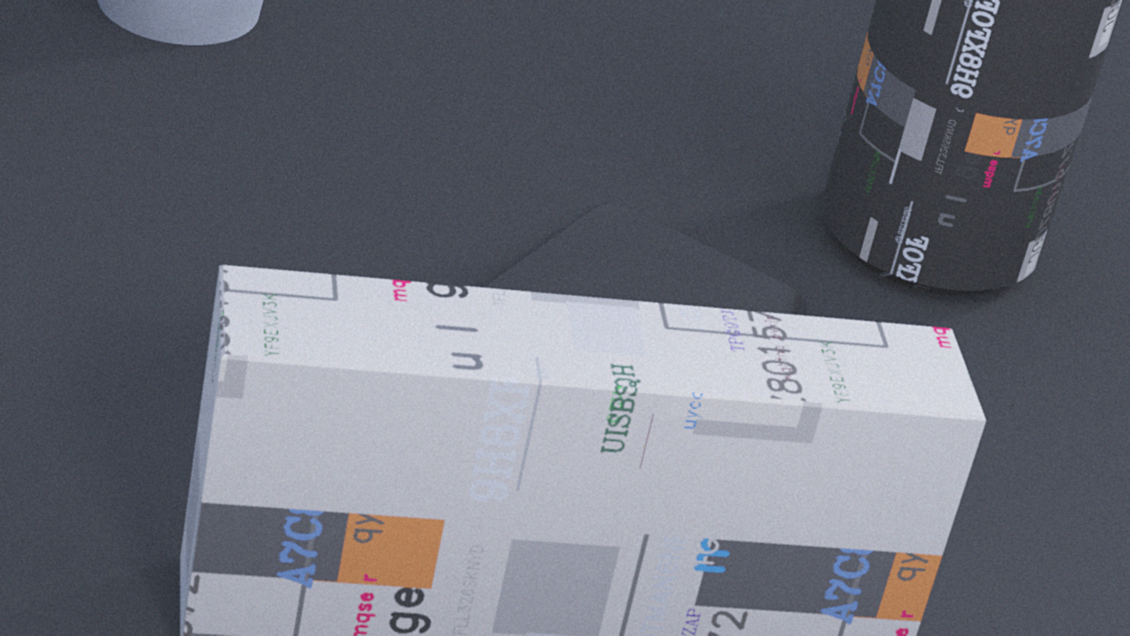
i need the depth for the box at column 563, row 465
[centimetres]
67.7 cm.

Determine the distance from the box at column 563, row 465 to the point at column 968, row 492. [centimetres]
17.9 cm.

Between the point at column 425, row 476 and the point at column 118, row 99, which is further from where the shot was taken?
The point at column 118, row 99.

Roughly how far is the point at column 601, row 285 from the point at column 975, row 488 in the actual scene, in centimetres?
12.6 cm.

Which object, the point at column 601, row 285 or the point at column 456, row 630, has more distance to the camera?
The point at column 601, row 285.

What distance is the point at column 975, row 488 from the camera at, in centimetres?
81.6 cm.

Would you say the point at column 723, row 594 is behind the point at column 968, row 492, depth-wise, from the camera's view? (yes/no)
No.

